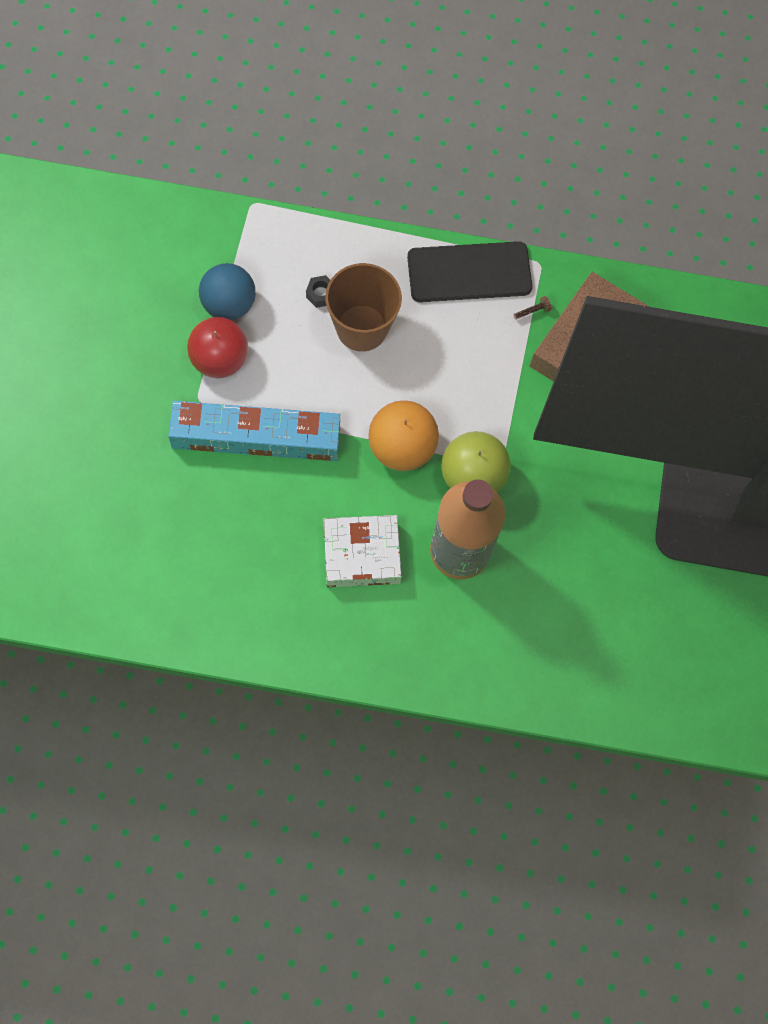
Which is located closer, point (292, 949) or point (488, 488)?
point (488, 488)

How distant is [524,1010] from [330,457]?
3.361 ft

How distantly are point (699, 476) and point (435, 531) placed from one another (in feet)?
1.096

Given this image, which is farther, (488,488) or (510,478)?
(510,478)

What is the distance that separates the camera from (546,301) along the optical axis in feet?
5.610

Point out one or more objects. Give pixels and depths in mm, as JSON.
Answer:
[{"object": "bolt", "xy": [537, 307], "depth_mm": 1714}, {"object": "cup", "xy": [363, 305], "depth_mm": 1714}]

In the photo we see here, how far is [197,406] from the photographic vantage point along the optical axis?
1.628m

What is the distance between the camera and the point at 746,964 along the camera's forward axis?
222.1cm

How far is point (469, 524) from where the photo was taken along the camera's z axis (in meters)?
1.467

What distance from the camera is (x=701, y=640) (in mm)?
1608

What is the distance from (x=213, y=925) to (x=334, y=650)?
813 millimetres

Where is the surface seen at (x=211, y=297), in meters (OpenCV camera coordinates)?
(-0.199, -0.248, 1.653)

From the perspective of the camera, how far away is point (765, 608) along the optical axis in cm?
162.3

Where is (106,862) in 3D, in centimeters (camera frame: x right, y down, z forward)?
(-43.2, 54.6, 223.0)

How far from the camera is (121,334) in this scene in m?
1.696

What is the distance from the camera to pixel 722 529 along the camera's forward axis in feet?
5.378

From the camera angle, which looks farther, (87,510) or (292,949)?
(292,949)

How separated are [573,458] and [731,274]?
1073 mm
